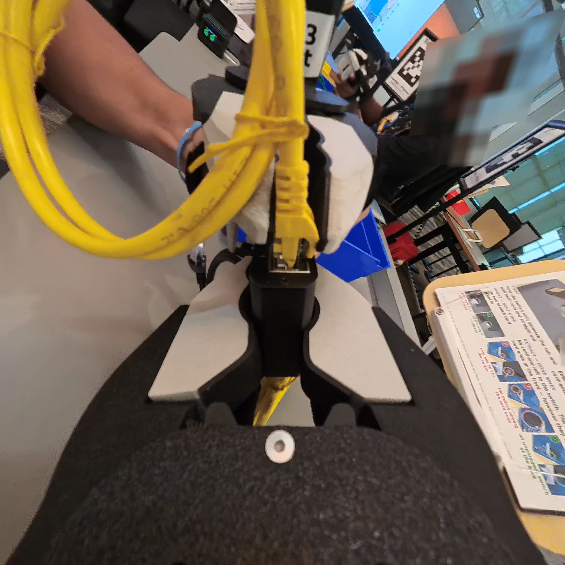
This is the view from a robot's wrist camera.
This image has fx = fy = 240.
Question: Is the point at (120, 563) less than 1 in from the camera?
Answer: no

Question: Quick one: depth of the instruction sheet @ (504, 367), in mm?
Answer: That's 326 mm.

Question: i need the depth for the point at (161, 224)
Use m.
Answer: I'd say 0.067 m.

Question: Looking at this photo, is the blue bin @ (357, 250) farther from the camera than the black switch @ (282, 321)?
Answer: yes

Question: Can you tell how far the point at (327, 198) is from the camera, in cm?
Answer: Looks like 7.3 cm.

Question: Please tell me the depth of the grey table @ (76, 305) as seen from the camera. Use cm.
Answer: It's about 20.4 cm away.

